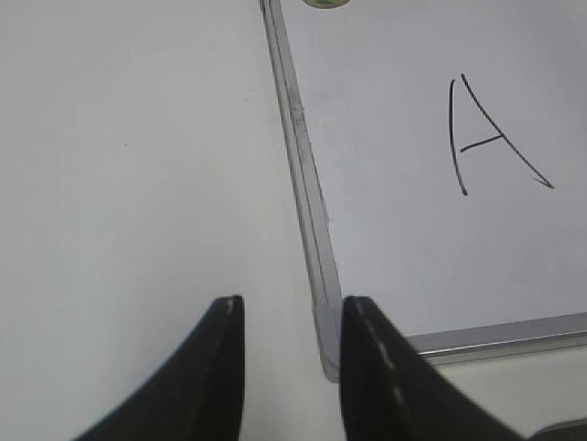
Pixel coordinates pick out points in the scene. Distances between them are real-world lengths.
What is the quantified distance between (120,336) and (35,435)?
2.91 inches

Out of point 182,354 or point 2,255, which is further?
point 2,255

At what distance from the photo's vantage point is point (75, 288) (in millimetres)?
392

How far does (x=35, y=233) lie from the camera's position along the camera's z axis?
1.384ft

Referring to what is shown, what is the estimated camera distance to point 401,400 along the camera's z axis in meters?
0.079

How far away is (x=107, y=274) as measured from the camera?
397mm

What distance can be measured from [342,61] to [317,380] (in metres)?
0.305

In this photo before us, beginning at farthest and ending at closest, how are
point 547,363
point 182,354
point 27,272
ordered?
point 27,272, point 547,363, point 182,354

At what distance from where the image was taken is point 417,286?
0.377 meters

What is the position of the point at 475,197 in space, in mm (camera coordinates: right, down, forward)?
(136, -17, 418)

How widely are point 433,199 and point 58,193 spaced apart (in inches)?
11.81

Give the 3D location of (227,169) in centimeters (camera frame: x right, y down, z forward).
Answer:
(-5.5, -4.2, 44.9)

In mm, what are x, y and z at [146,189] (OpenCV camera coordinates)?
(-120, -25, 442)

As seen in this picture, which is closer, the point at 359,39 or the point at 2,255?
the point at 2,255

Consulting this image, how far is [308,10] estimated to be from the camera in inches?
22.41

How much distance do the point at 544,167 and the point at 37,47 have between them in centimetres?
50.2

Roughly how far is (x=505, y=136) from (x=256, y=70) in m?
0.232

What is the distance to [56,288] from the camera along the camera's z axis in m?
0.392

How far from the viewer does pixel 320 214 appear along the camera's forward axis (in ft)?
1.363

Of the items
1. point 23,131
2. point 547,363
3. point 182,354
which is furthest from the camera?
point 23,131

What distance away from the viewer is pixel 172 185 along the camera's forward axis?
443 millimetres

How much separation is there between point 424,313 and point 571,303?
94 mm

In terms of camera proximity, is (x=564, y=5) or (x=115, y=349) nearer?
(x=115, y=349)
